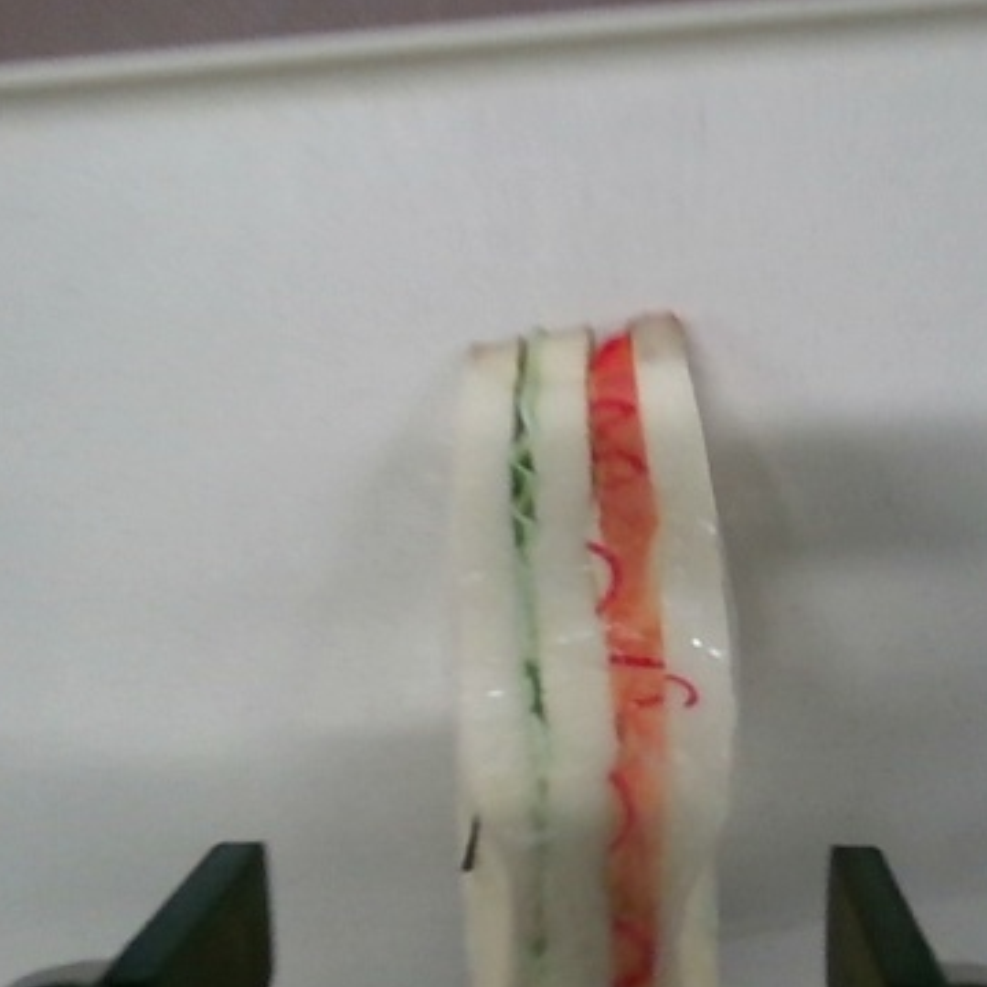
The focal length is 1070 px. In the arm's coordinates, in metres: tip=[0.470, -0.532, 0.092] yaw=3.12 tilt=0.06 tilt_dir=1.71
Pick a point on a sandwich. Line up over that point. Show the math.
Sandwich: pixel (588, 736)
Going straight down, the gripper lands at: (557, 860)
Offset right in the image ≈ 0.005 m
Offset up in the image ≈ 0.017 m
Image right, in the arm's axes = (cos(yaw), sin(yaw)) = (cos(3.12), sin(3.12)) = (-1.000, 0.022)
Image up, in the arm's axes = (-sin(yaw), cos(yaw)) = (-0.022, -1.000)
Move = offset right · image right + offset up · image up = 0.005 · (-1.000, 0.022) + 0.017 · (-0.022, -1.000) = (-0.005, -0.017) m
Goal = tip + move = (0.470, -0.532) + (-0.005, -0.017) = (0.465, -0.549) m
Length of the move = √((-0.005)² + (-0.017)²) = 0.018 m
Lined up before the move (within 0.02 m)? 0.018 < 0.02, so yes
